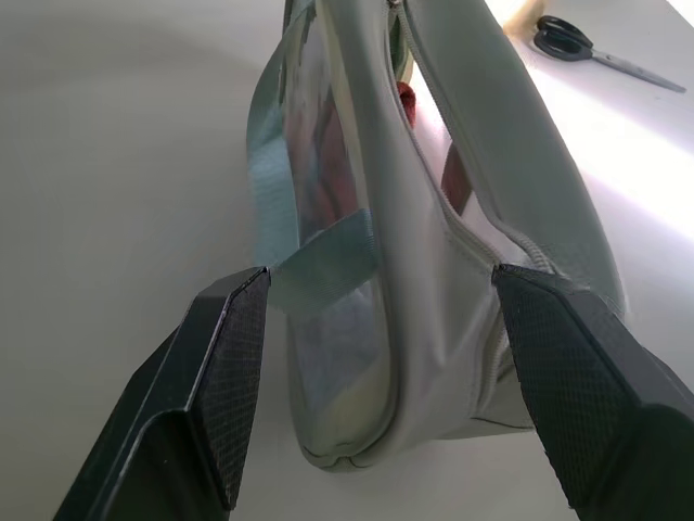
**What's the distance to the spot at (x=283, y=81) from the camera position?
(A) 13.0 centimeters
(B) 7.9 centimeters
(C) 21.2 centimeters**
C

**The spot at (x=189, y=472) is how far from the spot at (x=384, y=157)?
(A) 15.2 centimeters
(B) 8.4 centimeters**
B

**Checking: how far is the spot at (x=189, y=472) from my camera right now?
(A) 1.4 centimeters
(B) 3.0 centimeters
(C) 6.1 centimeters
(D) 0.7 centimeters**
C

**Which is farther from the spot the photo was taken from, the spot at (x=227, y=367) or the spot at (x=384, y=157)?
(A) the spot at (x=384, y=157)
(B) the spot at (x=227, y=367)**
A

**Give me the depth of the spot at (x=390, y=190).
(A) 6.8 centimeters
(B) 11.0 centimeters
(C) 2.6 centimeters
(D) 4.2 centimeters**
B

